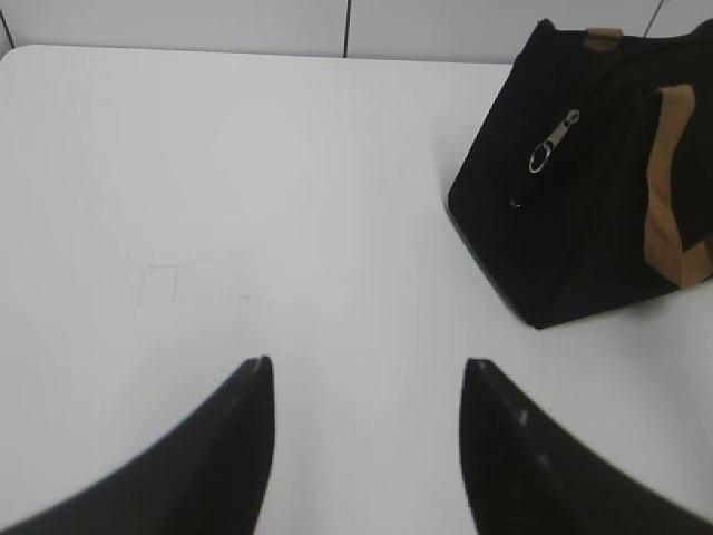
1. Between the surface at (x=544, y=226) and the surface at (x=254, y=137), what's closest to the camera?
the surface at (x=544, y=226)
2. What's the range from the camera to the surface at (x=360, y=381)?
391 millimeters
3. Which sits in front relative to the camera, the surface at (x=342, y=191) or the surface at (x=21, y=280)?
the surface at (x=21, y=280)
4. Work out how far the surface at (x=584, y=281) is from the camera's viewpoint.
380 millimeters
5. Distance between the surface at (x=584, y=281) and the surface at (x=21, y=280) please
421 millimeters
